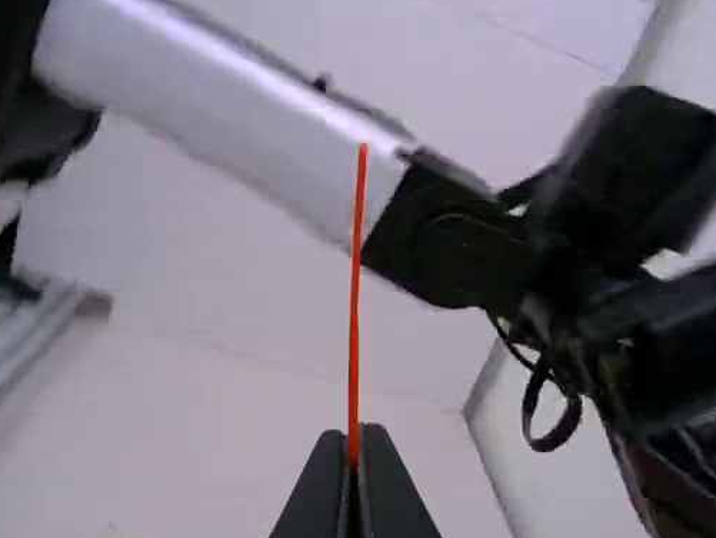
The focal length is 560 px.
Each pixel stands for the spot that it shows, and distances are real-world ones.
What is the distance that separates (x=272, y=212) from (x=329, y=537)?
796 mm

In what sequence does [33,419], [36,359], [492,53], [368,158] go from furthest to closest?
1. [492,53]
2. [36,359]
3. [33,419]
4. [368,158]

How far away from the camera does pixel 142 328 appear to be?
885 millimetres

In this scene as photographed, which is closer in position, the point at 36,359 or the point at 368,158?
the point at 368,158

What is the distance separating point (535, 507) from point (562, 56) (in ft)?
2.050

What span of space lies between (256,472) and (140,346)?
0.283 meters

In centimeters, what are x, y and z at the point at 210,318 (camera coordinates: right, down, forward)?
(-23.4, 7.8, 89.1)

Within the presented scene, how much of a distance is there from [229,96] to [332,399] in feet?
2.324

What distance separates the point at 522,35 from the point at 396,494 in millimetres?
823

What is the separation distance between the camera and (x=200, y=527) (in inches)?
23.16

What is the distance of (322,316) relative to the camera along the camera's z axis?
35.74 inches

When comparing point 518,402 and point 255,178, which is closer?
point 255,178

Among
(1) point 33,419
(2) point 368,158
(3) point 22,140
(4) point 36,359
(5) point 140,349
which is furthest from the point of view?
(5) point 140,349

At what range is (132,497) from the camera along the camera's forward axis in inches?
23.30

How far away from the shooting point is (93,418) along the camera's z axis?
67.3 cm

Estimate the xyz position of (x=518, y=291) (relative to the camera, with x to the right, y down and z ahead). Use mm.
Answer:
(70, 10, 247)

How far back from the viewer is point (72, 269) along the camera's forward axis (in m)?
0.843

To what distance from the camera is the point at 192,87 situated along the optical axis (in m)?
0.246

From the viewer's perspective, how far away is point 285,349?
922 mm

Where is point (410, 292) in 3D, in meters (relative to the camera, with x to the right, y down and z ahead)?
(0.024, 0.011, 0.256)

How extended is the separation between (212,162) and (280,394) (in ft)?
2.117

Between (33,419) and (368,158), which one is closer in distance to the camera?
(368,158)

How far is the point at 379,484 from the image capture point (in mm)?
72
